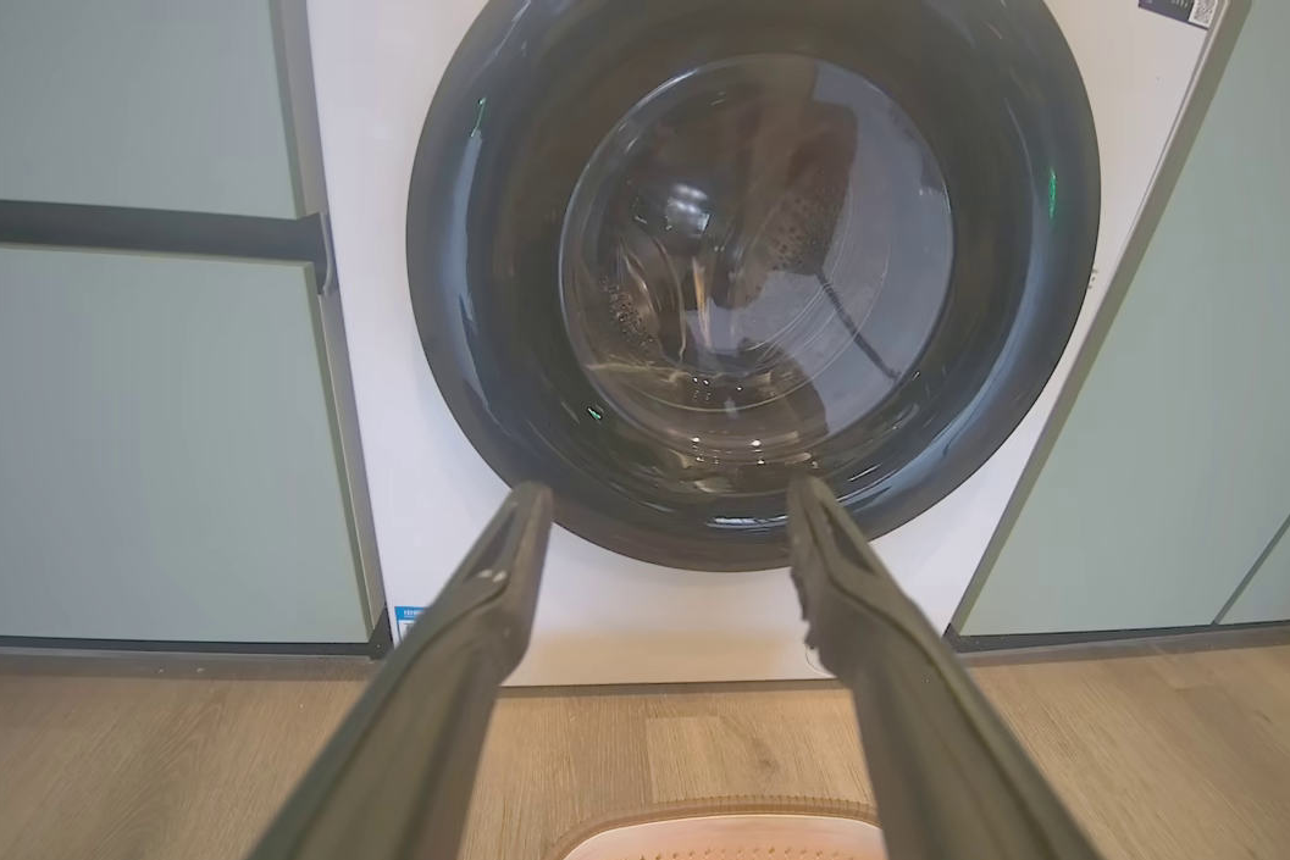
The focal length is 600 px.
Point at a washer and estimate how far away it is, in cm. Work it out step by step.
Pixel: (732, 227)
Edges: (349, 342), (1078, 342)
Span in the image = 1078 - 349 = 729 px
True span ~ 53.5 cm
Depth = focal length * true span / span in the image = 600 * 53.5 / 729 = 44.0 cm
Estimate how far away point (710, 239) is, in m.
0.45
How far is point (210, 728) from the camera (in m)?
0.56
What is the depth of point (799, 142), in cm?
41.6
